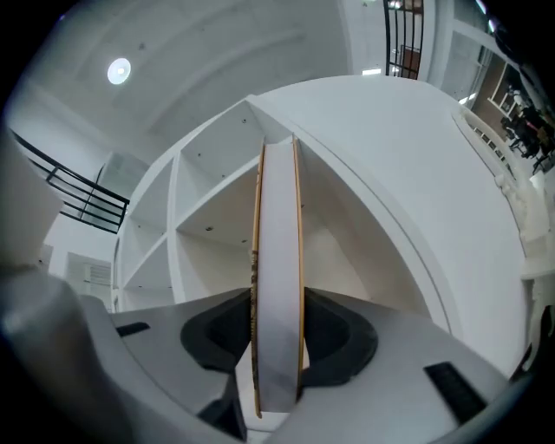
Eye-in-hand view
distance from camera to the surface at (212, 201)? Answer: 19.7 cm
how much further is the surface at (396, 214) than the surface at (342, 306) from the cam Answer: 3.2 cm
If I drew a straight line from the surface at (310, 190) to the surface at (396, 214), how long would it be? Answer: 18.9 cm
